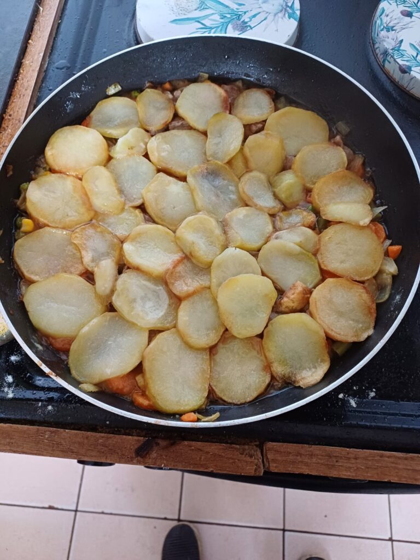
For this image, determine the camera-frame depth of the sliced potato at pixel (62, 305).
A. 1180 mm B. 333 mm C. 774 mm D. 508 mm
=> D. 508 mm
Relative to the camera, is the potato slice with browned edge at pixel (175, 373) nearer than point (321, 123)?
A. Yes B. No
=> A. Yes
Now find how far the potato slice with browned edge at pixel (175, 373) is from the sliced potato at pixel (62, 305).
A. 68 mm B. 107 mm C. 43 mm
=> B. 107 mm
